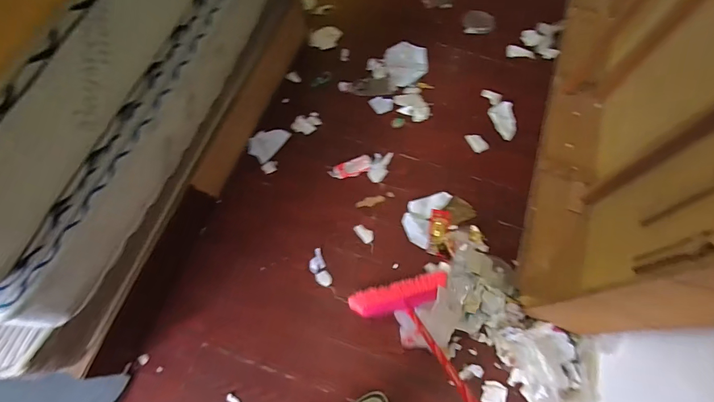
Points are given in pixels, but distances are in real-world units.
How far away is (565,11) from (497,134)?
77.3cm

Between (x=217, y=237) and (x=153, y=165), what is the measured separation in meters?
0.47

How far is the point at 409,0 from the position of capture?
5.863 ft

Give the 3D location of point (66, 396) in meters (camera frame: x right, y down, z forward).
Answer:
(-0.849, 0.568, 1.121)

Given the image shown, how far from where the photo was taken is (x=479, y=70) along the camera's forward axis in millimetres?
1793

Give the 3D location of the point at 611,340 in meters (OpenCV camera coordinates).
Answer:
(0.767, 0.419, 1.159)

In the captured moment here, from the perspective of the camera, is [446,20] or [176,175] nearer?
[176,175]

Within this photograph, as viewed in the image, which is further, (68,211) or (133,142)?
(133,142)

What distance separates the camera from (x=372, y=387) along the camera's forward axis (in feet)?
4.01

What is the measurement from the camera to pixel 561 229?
54.15 inches

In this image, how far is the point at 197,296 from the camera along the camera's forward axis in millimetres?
1289

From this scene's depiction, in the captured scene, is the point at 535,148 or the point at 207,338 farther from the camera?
the point at 535,148

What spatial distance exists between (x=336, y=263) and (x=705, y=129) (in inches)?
42.93

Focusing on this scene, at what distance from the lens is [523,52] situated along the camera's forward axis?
1.74m

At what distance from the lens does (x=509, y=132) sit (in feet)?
5.21

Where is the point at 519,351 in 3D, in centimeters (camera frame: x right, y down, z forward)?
(52.1, 48.1, 122.8)

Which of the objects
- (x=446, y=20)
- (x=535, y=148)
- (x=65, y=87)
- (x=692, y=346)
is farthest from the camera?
(x=446, y=20)

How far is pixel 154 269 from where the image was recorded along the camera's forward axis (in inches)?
46.86

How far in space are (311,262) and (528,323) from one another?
0.76 meters

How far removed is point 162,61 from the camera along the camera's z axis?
0.88 metres

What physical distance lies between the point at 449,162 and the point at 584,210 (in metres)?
0.50

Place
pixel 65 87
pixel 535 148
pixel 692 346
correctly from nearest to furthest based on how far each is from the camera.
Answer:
pixel 65 87
pixel 692 346
pixel 535 148

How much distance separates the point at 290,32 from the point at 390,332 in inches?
49.71
